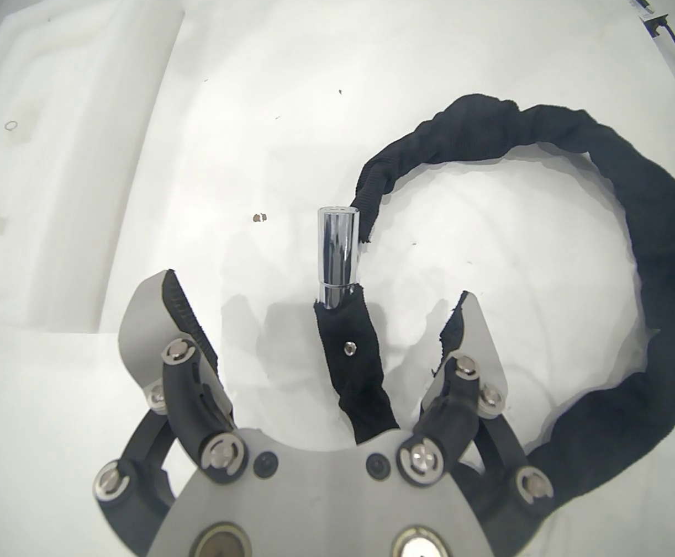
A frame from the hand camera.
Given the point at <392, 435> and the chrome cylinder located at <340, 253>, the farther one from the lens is the chrome cylinder located at <340, 253>.
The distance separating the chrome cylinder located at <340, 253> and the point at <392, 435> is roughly 7 centimeters.
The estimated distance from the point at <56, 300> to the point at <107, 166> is 10 centimeters.
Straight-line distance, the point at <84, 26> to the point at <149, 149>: 14 centimeters.
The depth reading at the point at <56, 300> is 14 centimeters.
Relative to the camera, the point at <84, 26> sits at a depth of 19 centimeters.
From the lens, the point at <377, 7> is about 19 centimeters away.
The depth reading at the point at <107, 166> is 17 centimeters.
